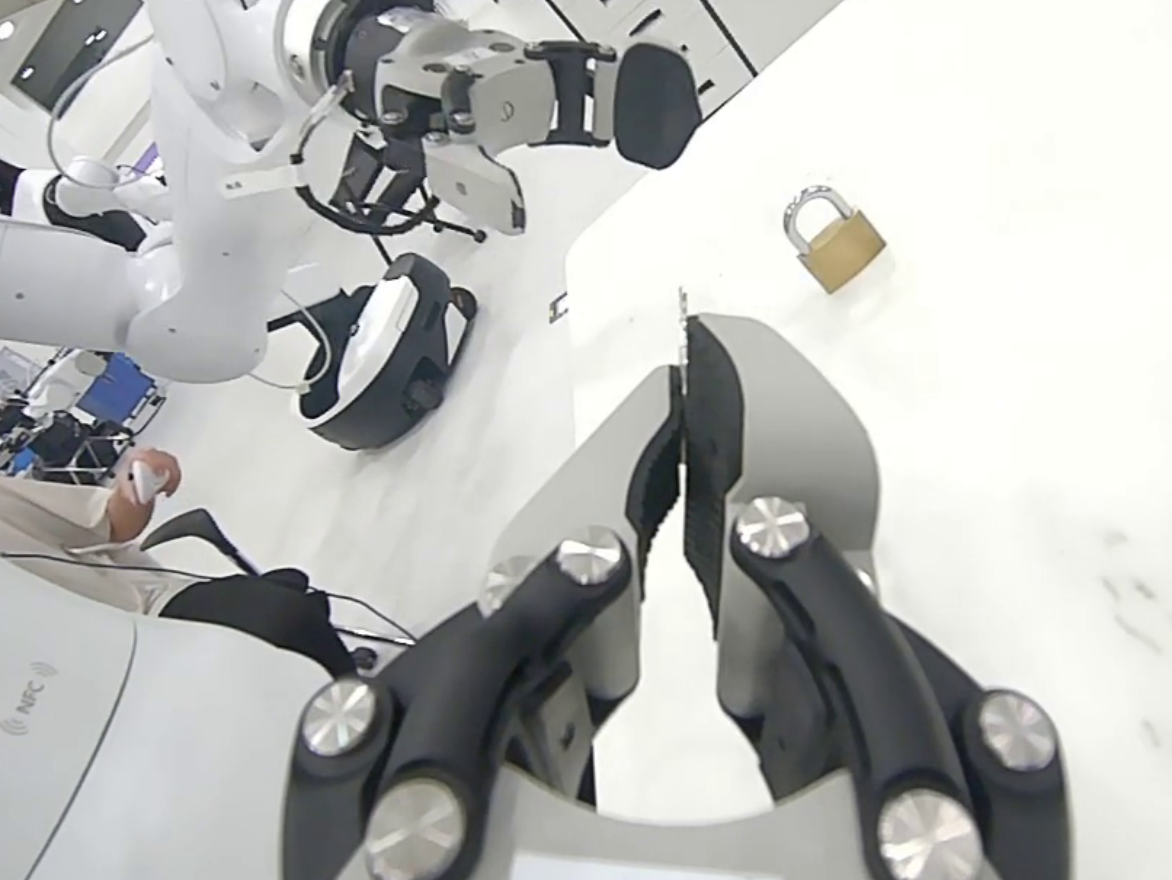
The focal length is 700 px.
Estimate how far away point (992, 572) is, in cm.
26.1
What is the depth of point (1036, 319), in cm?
30.9
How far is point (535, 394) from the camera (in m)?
1.88
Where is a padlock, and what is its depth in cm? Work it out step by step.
Position in the image: (847, 246)
Endpoints: (799, 257), (855, 211)
Span in the image = √((855 - 799)² + (257 - 211)²) = 72 px
True span ≈ 3.9 cm
Distance from the camera = focal length × true span / span in the image = 700 × 3.9 / 72 = 37.9 cm
